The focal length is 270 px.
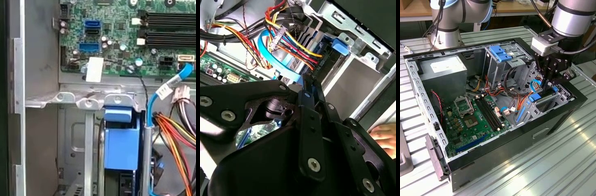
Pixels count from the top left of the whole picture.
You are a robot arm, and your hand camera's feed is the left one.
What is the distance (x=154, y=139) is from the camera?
30.6 cm

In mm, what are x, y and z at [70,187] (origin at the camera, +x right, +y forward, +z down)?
(-32, 315, 105)

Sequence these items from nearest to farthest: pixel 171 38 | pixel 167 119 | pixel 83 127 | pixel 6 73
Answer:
1. pixel 6 73
2. pixel 167 119
3. pixel 171 38
4. pixel 83 127

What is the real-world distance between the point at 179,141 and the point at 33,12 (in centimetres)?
21.1

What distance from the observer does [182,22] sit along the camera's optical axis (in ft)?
0.924

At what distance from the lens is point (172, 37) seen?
11.15 inches

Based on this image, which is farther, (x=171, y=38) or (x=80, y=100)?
(x=171, y=38)

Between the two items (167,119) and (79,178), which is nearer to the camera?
(167,119)

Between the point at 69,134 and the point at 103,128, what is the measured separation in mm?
161

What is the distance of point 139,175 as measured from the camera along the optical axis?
17.4 cm

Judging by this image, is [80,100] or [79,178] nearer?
[80,100]

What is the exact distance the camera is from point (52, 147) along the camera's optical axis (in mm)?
306

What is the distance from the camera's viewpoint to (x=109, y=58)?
300mm

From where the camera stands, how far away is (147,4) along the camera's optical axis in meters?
0.288

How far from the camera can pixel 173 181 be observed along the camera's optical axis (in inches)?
12.56

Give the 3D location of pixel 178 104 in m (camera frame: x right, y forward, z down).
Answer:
(0.088, 0.291, 0.007)

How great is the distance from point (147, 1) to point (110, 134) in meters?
0.180

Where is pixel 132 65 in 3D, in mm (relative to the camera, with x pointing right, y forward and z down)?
(38, 297, -36)

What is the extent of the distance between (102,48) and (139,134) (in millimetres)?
152

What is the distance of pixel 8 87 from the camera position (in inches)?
6.24

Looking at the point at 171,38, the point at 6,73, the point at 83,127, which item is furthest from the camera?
the point at 83,127

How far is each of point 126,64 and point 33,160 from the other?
0.460ft

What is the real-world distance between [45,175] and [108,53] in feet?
0.477
